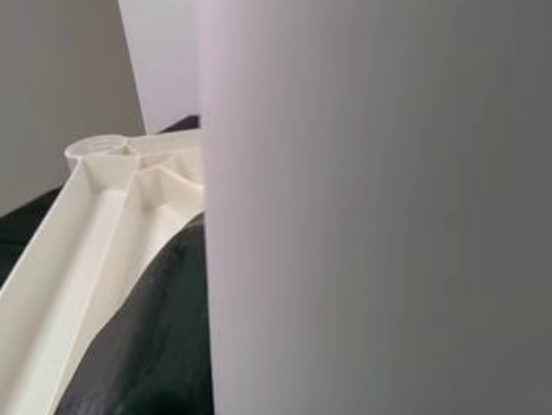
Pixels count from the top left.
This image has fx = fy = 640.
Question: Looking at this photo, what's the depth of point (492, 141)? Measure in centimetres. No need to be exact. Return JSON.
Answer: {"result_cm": 4}

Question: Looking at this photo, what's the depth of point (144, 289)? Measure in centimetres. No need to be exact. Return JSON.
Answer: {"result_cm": 7}

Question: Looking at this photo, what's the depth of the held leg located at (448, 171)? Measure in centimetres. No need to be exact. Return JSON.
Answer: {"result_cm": 5}

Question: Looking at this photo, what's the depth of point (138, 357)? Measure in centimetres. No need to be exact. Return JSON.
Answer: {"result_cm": 6}

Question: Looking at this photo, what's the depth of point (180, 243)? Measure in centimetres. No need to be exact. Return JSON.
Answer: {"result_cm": 8}

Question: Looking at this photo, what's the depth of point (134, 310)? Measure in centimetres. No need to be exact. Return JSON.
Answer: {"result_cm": 7}

